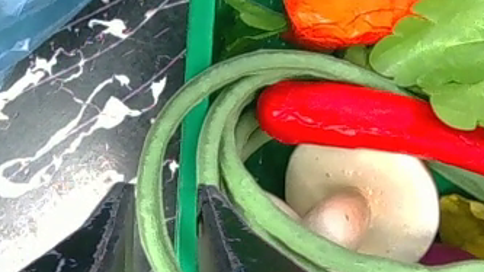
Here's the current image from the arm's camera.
[request] If a laser pointer's dot moved from the mushroom at x=365, y=198 to the long green bean at x=157, y=208 on a screen displaying this picture, would it travel right or left?
[reply] Left.
[request] From which side of the photo should a sideways-moving cover start so that the red chilli at x=372, y=127 stays visible longer than the long green bean at x=157, y=208, right or left?
[reply] Left.
[request] If this photo were flipped upside down, would the long green bean at x=157, y=208 appear above the red chilli at x=372, y=127?
[reply] Yes.
[request] Which side of the mushroom at x=365, y=198 is its near side to the gripper, left or right, as the camera sees it?
[reply] Left.
